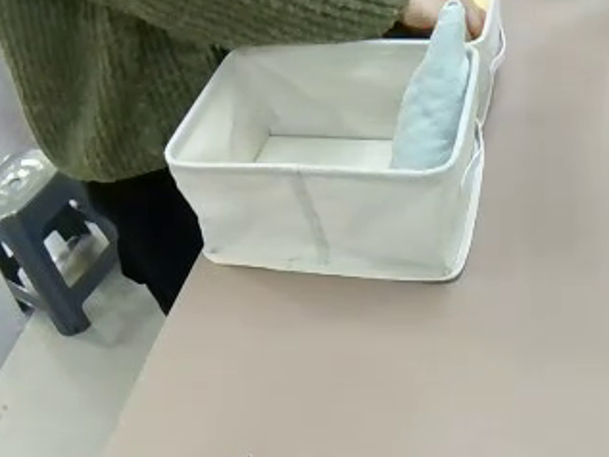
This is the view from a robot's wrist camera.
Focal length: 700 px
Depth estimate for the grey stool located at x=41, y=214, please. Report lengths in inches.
69.2in

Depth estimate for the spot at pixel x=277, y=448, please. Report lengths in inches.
22.7in

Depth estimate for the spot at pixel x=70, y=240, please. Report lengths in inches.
79.5in

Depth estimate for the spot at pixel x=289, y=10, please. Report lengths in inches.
24.3in

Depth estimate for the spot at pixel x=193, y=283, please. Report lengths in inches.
28.5in

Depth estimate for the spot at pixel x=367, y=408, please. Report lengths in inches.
23.1in

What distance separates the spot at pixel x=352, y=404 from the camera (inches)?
23.3in

